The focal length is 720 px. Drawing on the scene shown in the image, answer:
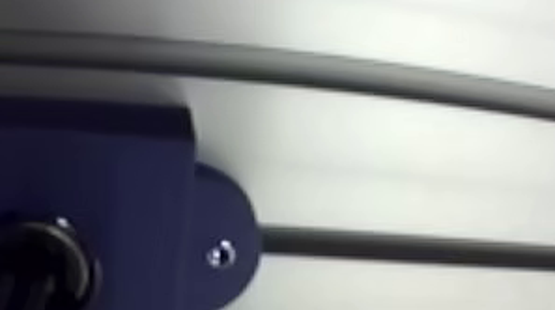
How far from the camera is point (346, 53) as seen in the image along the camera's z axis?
7.33 inches

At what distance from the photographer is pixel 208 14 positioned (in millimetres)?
176

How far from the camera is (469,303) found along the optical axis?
0.737ft

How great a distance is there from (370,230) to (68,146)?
0.092 metres

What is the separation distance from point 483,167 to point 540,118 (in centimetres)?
2.4

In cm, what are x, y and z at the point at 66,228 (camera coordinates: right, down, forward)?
(-5.0, 1.7, 16.6)

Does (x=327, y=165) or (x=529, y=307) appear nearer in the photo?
(x=327, y=165)

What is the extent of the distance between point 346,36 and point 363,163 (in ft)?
0.120

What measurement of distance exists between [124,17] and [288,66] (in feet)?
0.150

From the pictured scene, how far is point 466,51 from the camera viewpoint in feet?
0.628

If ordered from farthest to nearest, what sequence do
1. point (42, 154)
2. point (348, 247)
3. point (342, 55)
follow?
point (348, 247), point (342, 55), point (42, 154)

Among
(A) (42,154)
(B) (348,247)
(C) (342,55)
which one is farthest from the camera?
(B) (348,247)

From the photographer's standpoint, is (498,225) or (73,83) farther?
(498,225)

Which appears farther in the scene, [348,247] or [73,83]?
[348,247]

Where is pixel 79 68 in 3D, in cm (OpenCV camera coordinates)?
(-5.0, -2.3, 17.7)

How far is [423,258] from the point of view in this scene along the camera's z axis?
0.710 feet

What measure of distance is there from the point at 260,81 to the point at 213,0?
0.025m

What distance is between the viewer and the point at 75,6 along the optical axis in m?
0.170

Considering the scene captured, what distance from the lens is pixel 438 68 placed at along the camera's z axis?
7.55 inches

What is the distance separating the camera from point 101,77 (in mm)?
178

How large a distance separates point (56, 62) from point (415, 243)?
0.119 m

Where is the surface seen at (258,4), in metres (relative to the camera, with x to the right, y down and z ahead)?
(-0.004, -0.038, 0.178)

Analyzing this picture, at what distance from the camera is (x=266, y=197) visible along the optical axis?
7.82 inches
